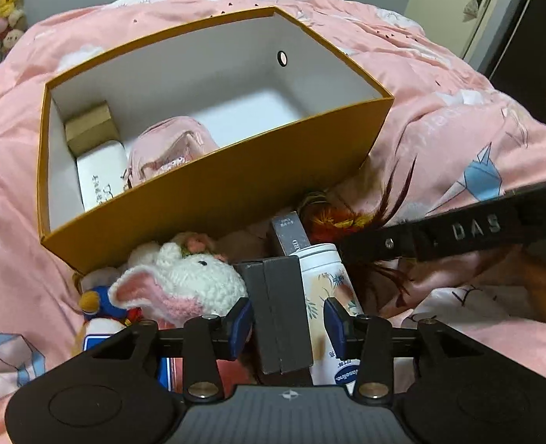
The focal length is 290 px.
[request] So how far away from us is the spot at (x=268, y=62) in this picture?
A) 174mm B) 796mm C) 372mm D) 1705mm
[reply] C
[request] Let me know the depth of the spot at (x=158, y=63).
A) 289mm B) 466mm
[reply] A
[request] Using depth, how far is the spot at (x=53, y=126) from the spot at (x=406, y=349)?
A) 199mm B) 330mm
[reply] B
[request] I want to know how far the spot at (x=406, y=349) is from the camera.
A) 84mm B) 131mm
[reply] A
